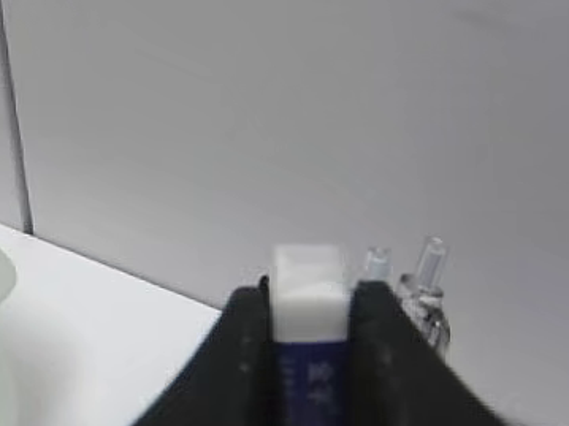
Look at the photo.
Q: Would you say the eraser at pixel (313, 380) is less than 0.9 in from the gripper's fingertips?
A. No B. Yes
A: B.
